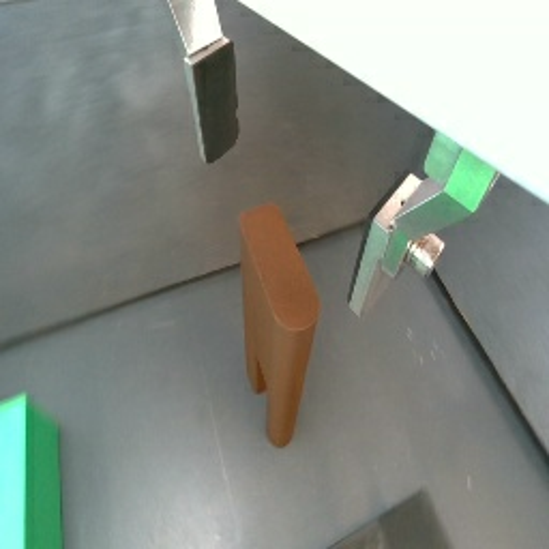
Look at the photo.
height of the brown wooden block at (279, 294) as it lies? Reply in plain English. It's 15.0 cm tall.
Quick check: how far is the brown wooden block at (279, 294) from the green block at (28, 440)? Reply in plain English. The distance is about 20.0 cm.
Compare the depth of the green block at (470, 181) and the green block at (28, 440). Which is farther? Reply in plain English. Farther: the green block at (28, 440)
